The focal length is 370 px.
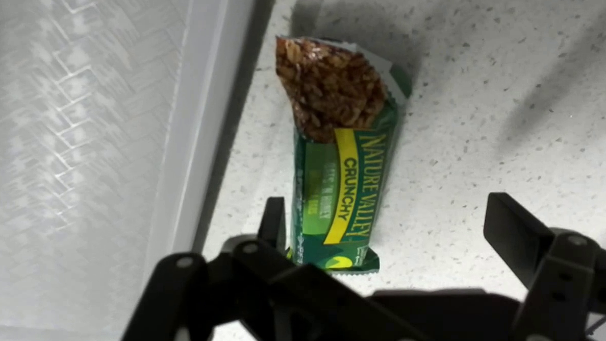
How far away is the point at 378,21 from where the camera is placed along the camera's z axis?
0.146 meters

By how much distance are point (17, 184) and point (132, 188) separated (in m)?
0.049

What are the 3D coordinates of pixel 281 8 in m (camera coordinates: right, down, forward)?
(-0.008, -0.061, 0.141)

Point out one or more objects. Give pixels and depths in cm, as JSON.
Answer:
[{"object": "green Nature Valley bar", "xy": [337, 192], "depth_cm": 16.7}]

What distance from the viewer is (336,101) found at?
144 millimetres

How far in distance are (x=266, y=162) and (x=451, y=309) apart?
4.49 inches

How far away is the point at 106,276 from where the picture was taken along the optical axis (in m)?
0.214

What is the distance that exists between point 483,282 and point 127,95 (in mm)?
246

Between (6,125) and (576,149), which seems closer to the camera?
(6,125)

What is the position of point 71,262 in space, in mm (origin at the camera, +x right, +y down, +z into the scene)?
(-124, 49, 205)

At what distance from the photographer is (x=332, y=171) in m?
0.160

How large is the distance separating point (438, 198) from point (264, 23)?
131mm

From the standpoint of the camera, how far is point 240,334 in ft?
0.876

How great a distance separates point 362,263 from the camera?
7.91 inches

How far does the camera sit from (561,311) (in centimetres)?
7.5

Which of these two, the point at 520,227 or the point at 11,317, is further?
the point at 11,317

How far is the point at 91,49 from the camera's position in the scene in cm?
14.1

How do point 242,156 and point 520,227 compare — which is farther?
point 242,156
